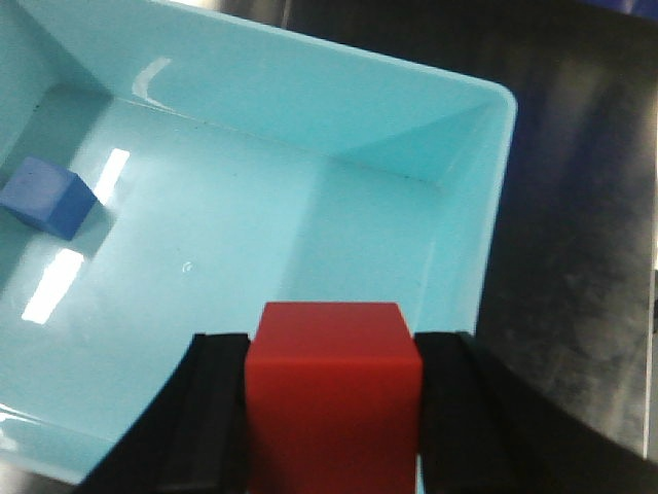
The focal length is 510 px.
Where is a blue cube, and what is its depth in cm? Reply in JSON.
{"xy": [46, 195], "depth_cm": 30.2}
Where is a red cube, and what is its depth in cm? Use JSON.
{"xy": [331, 397], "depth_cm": 9.6}
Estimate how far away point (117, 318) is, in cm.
31.2
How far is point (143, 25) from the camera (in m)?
0.293
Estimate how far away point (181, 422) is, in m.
0.084
